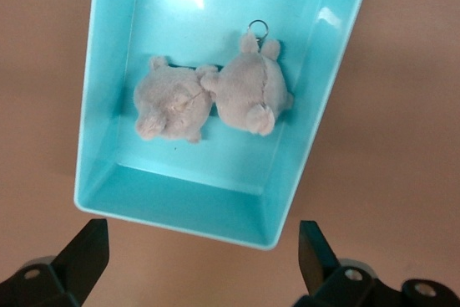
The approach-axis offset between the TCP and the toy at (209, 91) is 231 mm.
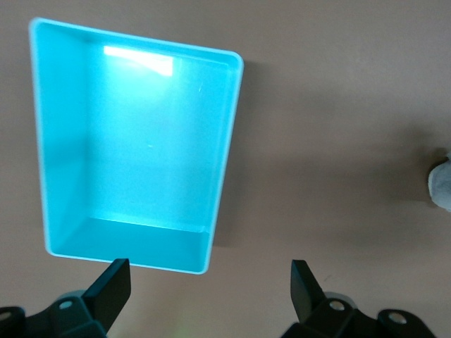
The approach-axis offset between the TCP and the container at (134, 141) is 295 mm.
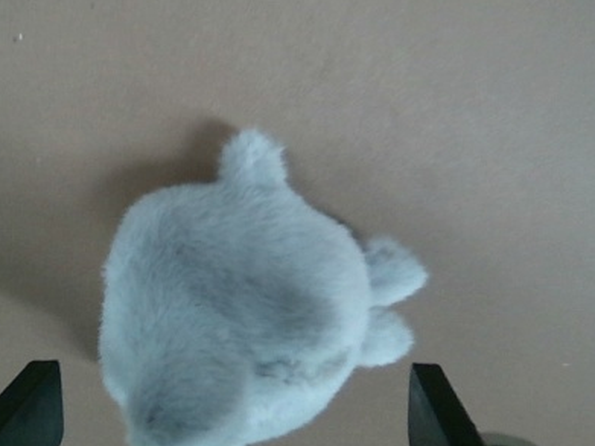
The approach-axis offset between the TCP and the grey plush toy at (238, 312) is 11 mm.
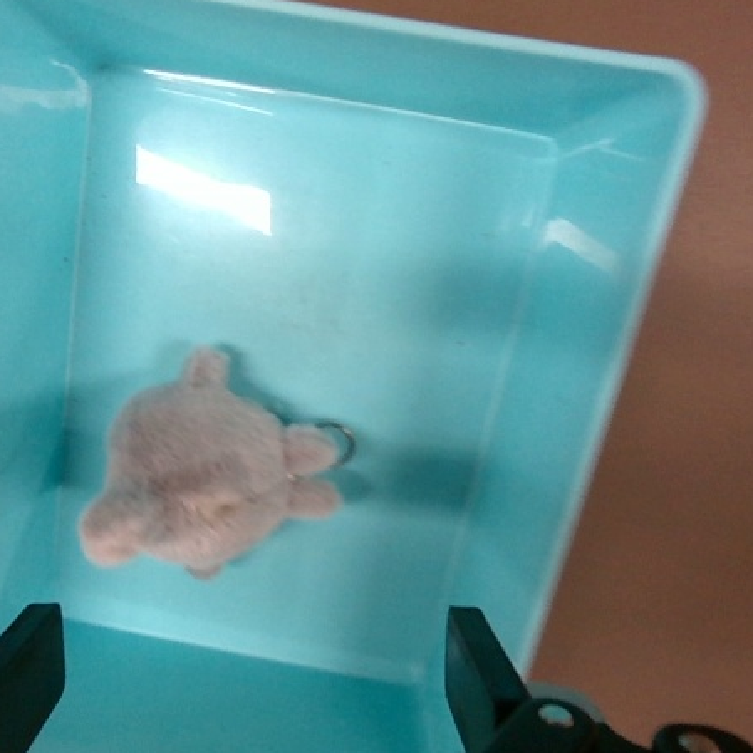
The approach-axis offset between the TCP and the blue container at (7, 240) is 109 mm.
